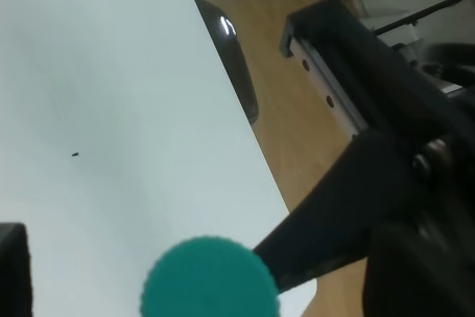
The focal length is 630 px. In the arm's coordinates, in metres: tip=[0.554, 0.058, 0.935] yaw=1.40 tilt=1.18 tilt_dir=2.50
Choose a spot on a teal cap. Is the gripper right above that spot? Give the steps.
Teal cap: at (210, 296)
Where the gripper would land: left of the picture
Gap right in the picture ≈ -0.016 m, ignoring height (the point only appears right of the landing spot because of the viewpoint)
Gap up in the picture ≈ -0.012 m
Picture right, in the arm's axes = (cos(yaw), sin(yaw)) = (cos(1.40), sin(1.40)) = (0.170, 0.985)
Picture up, in the arm's axes = (-sin(yaw), cos(yaw)) = (-0.985, 0.170)
Move = gap right × picture right + gap up × picture up = -0.016 × (0.170, 0.985) + (-0.012) × (-0.985, 0.170) = (0.009, -0.018) m
Goal = tip + move = (0.554, 0.058) + (0.009, -0.018) = (0.563, 0.040) m
Distance to move = √(0.009² + (-0.018)²) = 0.02012 m
Lined up (within 0.02 m)? 0.02012 ≥ 0.02, so no
